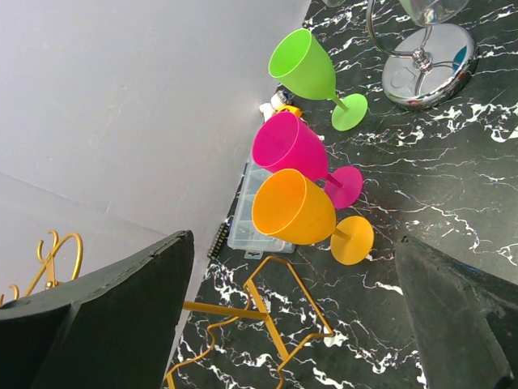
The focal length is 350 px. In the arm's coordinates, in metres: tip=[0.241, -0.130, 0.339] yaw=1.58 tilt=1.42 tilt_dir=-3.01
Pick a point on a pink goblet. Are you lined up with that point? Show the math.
Pink goblet: at (284, 133)
Spot straight below the gripper: (486, 328)
Error right in the image ≈ -0.170 m
Error up in the image ≈ 0.259 m
Image right, in the arm's axes = (cos(yaw), sin(yaw)) = (cos(1.58), sin(1.58)) = (-0.009, 1.000)
Image up, in the arm's axes = (-sin(yaw), cos(yaw)) = (-1.000, -0.009)
Move = error right × image right + error up × image up = -0.170 × (-0.009, 1.000) + 0.259 × (-1.000, -0.009) = (-0.257, -0.172) m
New position = tip + move = (0.241, -0.130) + (-0.257, -0.172) = (-0.016, -0.302) m
Distance to move = √((-0.257)² + (-0.172)²) = 0.309 m
Lined up (within 0.02 m)? 0.309 ≥ 0.02, so no
